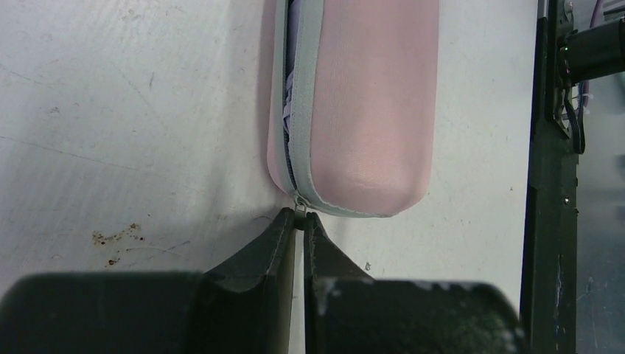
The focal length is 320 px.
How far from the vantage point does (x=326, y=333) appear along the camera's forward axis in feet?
0.098

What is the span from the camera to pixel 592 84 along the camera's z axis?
53.5cm

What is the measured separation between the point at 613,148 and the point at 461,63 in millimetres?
566

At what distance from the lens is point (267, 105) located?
0.151m

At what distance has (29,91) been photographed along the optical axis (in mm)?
99

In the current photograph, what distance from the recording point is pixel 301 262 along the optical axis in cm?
8.5

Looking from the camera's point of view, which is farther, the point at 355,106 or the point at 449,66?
the point at 449,66

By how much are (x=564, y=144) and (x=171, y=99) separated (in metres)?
0.489

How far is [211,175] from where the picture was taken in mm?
133

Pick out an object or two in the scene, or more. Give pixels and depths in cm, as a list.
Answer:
- pink case [368,110]: 12.1 cm

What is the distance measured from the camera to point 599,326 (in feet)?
1.531

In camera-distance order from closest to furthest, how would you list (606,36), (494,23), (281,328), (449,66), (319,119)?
(281,328), (319,119), (449,66), (494,23), (606,36)

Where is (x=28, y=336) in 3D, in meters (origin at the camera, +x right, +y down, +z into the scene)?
(-0.026, 0.015, 0.030)

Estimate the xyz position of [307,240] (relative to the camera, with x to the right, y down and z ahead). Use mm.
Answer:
(-1, 20, 106)

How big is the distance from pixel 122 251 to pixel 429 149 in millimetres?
131

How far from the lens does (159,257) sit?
0.390ft

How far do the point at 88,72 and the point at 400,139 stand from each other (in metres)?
0.117

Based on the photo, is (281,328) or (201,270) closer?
(281,328)
